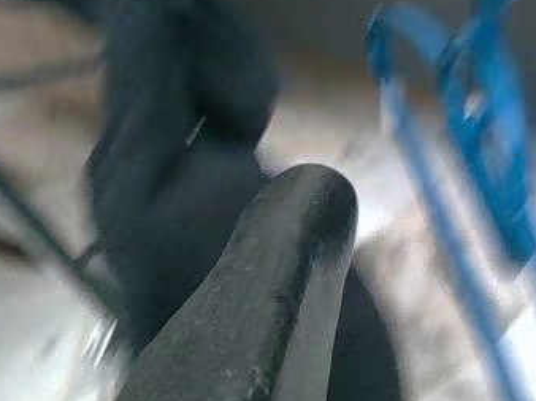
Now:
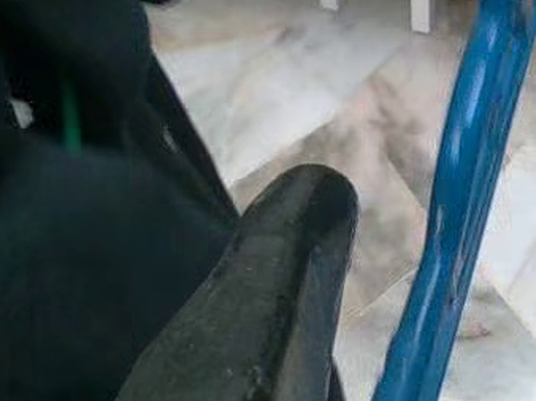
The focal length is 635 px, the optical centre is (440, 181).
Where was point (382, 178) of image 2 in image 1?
[427, 289]
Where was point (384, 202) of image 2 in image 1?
[428, 310]
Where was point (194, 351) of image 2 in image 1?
on the gripper
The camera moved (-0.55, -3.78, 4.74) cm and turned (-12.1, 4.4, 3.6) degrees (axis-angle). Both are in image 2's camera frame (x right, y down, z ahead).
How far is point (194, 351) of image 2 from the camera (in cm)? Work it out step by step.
Same point in image 1: it moves with the camera, so can't triangulate
Depth: about 6.1 cm
